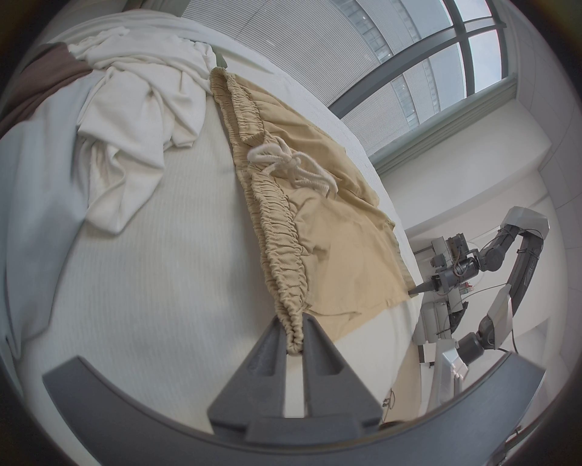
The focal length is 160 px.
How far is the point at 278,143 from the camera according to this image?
4.98 inches

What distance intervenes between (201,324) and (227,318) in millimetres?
17

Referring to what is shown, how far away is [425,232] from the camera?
182.9 cm

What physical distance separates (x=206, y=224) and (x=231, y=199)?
0.034 metres

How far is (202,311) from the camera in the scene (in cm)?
8.1

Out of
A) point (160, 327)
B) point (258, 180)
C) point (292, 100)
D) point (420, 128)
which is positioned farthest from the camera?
point (420, 128)

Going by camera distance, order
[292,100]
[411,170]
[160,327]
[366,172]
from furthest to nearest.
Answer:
[411,170], [366,172], [292,100], [160,327]

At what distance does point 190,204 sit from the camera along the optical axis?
10.1 cm

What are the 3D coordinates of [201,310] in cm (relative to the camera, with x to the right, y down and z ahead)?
(-5.4, 4.6, 8.0)

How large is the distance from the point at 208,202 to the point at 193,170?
33 millimetres

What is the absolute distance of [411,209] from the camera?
5.187 ft

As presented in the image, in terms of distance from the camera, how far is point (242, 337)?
0.291ft

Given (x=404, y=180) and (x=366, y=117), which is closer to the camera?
(x=366, y=117)

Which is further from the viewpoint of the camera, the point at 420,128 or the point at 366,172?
the point at 420,128

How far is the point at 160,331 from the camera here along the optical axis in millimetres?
60

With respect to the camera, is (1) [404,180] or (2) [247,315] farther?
(1) [404,180]

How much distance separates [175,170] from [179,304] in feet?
0.321

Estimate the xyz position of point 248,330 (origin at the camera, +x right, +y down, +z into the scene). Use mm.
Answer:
(-29, 65, 94)

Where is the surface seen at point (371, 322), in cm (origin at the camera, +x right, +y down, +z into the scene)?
(12.1, 13.3, 20.2)

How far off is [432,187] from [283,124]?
208.8cm

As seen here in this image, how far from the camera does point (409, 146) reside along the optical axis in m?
1.314

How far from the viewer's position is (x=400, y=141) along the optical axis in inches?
50.10

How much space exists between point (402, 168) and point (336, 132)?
1.604 m
